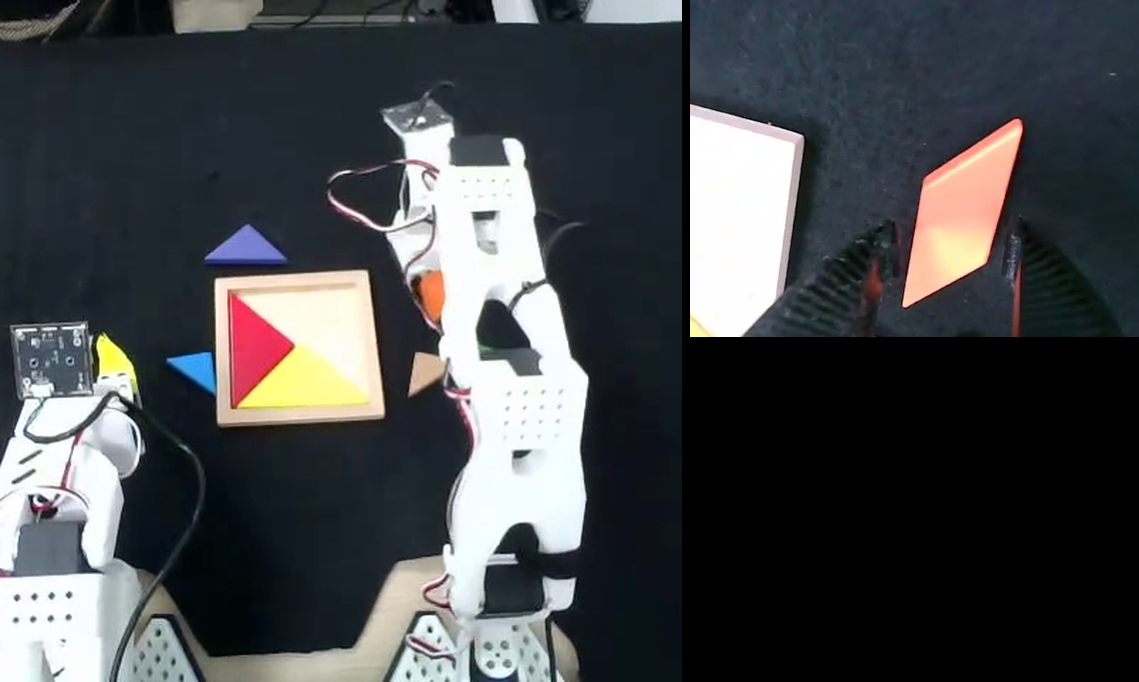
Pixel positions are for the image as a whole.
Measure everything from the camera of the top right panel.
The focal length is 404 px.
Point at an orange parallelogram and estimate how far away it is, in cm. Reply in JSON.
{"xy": [960, 215], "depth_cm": 13.4}
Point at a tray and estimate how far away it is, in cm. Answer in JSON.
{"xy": [720, 194], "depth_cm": 13.6}
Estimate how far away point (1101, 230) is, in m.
0.143
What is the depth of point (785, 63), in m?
0.121
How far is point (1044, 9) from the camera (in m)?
0.114
